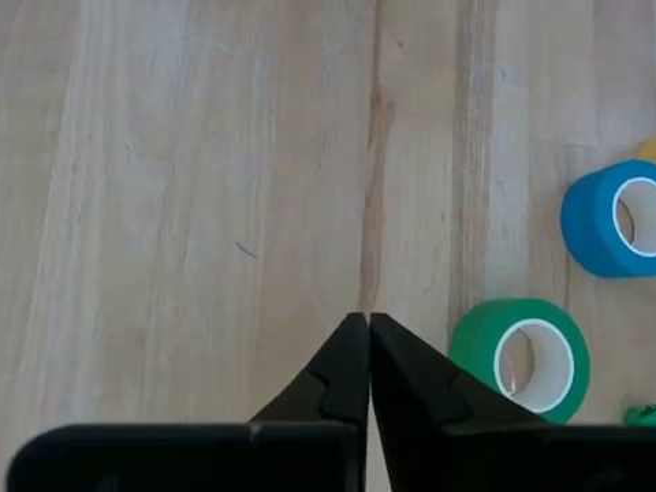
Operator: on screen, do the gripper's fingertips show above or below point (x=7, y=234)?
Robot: Below
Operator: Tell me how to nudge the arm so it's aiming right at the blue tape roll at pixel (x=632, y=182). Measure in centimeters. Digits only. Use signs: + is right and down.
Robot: 15.2, -1.0
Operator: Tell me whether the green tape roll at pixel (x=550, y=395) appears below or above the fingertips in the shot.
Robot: Below
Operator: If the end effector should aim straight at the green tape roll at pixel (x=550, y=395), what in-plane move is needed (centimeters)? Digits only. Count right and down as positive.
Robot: 9.7, 8.1
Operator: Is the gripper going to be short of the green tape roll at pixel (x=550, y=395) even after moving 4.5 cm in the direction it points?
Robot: Yes
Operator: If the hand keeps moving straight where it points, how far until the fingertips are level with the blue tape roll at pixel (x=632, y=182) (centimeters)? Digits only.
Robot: 13.5
